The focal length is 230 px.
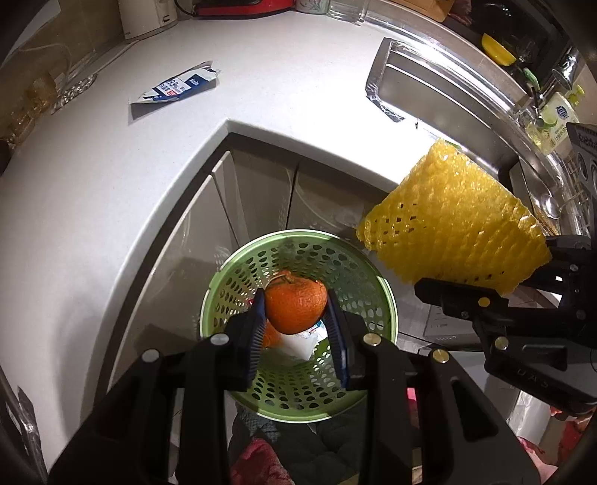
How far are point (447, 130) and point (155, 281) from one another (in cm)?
72.5

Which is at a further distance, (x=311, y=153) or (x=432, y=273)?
(x=311, y=153)

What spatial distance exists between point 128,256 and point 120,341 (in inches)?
3.76

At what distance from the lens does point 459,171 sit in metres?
0.071

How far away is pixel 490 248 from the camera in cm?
7.2

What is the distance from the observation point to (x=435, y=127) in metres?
0.498

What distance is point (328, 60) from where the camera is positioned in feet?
0.785

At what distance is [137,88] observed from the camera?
0.199 meters

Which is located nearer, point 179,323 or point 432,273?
point 432,273

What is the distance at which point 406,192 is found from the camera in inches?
3.63

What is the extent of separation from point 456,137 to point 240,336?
0.711m

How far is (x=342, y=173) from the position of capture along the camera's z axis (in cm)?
20.5

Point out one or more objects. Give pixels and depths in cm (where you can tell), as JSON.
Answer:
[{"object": "white counter", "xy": [93, 168]}, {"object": "orange peel", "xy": [296, 306], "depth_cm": 10.3}, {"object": "blue-and-white wrapper", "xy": [179, 87], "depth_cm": 18.7}, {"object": "round green perforated bin", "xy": [358, 279], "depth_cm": 34.6}]

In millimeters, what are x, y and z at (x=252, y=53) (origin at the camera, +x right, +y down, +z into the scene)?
(-58, -262, 233)

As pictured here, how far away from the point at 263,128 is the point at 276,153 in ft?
0.131

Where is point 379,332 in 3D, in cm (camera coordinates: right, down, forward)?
(12.7, 13.3, 31.0)

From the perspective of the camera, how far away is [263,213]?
35.6cm

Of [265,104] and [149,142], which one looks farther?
[265,104]
